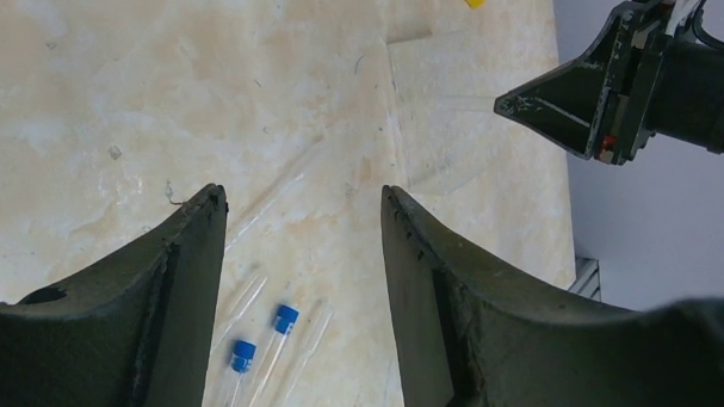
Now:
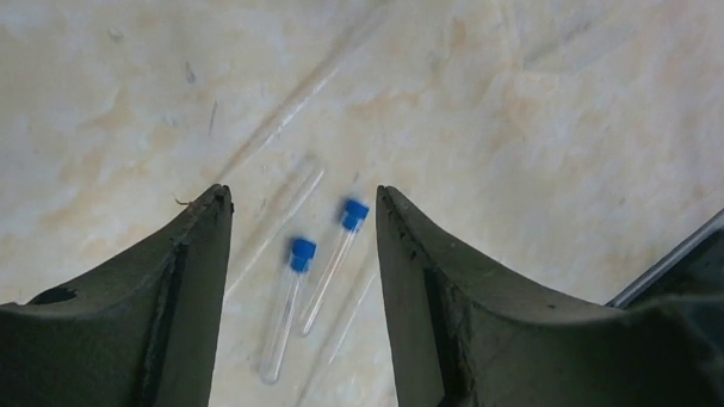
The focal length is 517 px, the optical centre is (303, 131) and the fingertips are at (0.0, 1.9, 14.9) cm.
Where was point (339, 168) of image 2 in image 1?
[275, 277]
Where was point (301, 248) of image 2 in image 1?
[242, 349]
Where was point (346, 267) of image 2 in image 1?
[274, 371]
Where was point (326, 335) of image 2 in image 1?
out of view
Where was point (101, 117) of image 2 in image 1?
[93, 223]
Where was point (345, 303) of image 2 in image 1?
[272, 403]
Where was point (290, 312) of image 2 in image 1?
out of view
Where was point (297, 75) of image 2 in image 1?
[250, 196]
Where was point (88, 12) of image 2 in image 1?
[96, 132]
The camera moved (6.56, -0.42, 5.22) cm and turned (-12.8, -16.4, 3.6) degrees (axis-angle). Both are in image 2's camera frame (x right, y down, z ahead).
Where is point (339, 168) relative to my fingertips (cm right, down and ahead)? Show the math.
Match in image 1: (275, 277)
Lens distortion: small
Corrected for the turn = (275, 277) rotated by (12.8, 16.4, -3.6) degrees = (430, 156)
Parallax in x = 430 - 339 = 91 px
Pixels from centre = 430 - 303 = 127 px
Depth = (focal length * move right - pixels from centre * move ahead) / parallax = (517 * 6.56 - 127 * 5.22) / 91 = (3391.52 - 662.94) / 91 = 2728.58 / 91 = 30.0 cm
Right of the camera = (x - centre x) * depth / focal length = (339 - 303) * 30.0 / 517 = 2.1 cm
Down from the camera = (y - centre y) * depth / focal length = (168 - 131) * 30.0 / 517 = 2.1 cm
Offset = (right, down, depth) - fingertips = (2.1, 2.1, 30.0) - (0.0, 1.9, 14.9) = (2.1, 0.2, 15.1) cm
Between the fingers? no
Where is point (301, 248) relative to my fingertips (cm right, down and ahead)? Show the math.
Match in image 1: (242, 349)
Lens distortion: small
Corrected for the turn = (242, 349) rotated by (12.8, 16.4, -3.6) degrees = (400, 222)
Parallax in x = 400 - 301 = 99 px
Pixels from centre = 400 - 303 = 97 px
Depth = (focal length * move right - pixels from centre * move ahead) / parallax = (517 * 6.56 - 97 * 5.22) / 99 = (3391.52 - 506.34) / 99 = 2885.18 / 99 = 29.1 cm
Right of the camera = (x - centre x) * depth / focal length = (301 - 303) * 29.1 / 517 = -0.1 cm
Down from the camera = (y - centre y) * depth / focal length = (248 - 131) * 29.1 / 517 = 6.6 cm
Offset = (right, down, depth) - fingertips = (-0.1, 6.6, 29.1) - (0.0, 1.9, 14.9) = (-0.1, 4.7, 14.2) cm
Between the fingers? no
